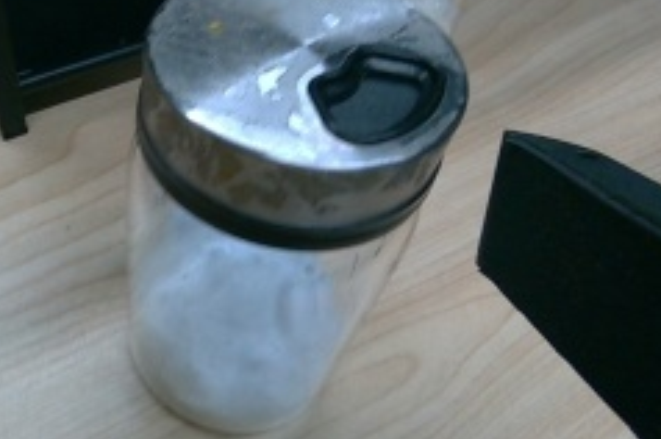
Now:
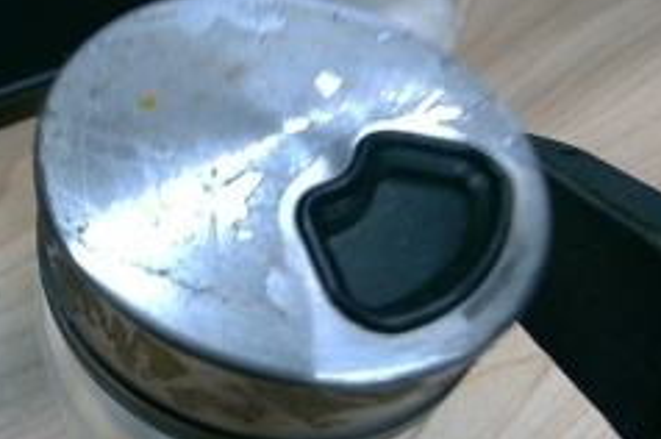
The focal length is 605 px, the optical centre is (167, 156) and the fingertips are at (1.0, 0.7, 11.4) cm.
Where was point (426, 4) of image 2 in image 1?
out of view
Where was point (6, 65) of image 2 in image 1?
[75, 46]
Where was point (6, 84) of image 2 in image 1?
[76, 62]
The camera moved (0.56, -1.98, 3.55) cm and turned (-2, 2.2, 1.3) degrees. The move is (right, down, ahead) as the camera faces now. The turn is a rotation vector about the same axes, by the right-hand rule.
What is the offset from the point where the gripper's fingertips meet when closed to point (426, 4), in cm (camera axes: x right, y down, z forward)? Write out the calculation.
Match in image 1: out of view, so can't triangulate
Depth by eye ≈ 15.7 cm
Right of the camera = (x − centre x) × depth ÷ focal length = (426 − 167) × 15.7 ÷ 605 = 6.7 cm
Down from the camera = (y − centre y) × depth ÷ focal length = (4 − 156) × 15.7 ÷ 605 = -3.9 cm
From the fingertips = (right, down, depth) − fingertips = (6.7, -3.9, 15.7) − (1.0, 0.7, 11.4) = (5.7, -4.6, 4.3) cm
Between the fingers? no
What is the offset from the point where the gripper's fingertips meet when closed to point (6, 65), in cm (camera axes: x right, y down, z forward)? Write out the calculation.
Match in image 1: (75, 46)
Lens distortion: small
Corrected for the turn = (75, 46) rotated by (2, -2.2, -1.3) degrees = (48, 26)
Shift in x = 48 − 6 = 42 px
Pixels from centre = 48 − 167 = -119 px
Depth = (focal length × move right − pixels from centre × move ahead) ÷ shift = (605 × 0.56 − (-119) × 3.55) ÷ 42 = (338.8 − (-422.45)) ÷ 42 = 761.25 ÷ 42 = 18.1 cm
Right of the camera = (x − centre x) × depth ÷ focal length = (6 − 167) × 18.1 ÷ 605 = -4.8 cm
Down from the camera = (y − centre y) × depth ÷ focal length = (65 − 156) × 18.1 ÷ 605 = -2.7 cm
From the fingertips = (right, down, depth) − fingertips = (-4.8, -2.7, 18.1) − (1.0, 0.7, 11.4) = (-5.8, -3.4, 6.7) cm
Between the fingers? no
